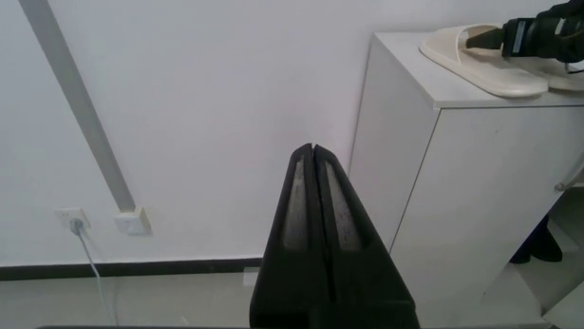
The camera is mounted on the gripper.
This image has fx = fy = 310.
the spot at pixel (101, 48) distance from viewpoint: 56 cm
estimated 3D distance, the spot at pixel (382, 70) to the spot at pixel (215, 230): 64 cm
which farther the spot at pixel (273, 53) vs the spot at pixel (215, 230): the spot at pixel (215, 230)
the spot at pixel (137, 299) depth: 96 cm
the spot at pixel (382, 70) vs the spot at pixel (264, 164) farther: the spot at pixel (264, 164)
the spot at pixel (273, 53) / the spot at pixel (264, 164) distance: 27 cm
